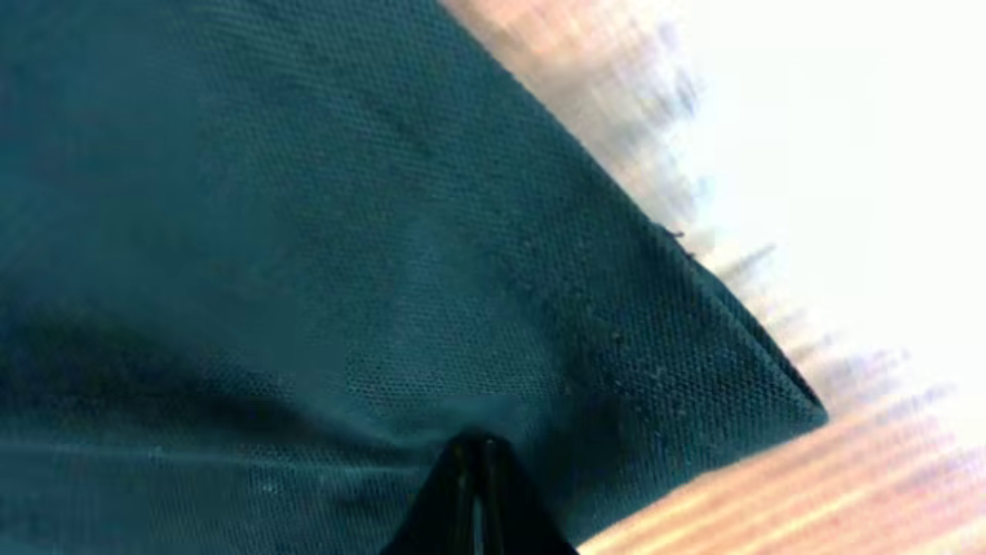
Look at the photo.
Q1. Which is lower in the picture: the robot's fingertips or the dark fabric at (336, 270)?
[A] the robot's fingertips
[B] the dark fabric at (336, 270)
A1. [A] the robot's fingertips

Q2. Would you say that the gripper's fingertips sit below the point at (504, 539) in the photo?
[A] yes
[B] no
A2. [B] no

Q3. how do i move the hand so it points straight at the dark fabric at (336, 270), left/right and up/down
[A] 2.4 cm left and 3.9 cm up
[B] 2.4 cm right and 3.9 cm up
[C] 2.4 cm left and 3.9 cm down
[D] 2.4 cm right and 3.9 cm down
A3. [A] 2.4 cm left and 3.9 cm up

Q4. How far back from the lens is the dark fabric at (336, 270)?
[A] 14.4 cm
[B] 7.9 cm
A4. [B] 7.9 cm

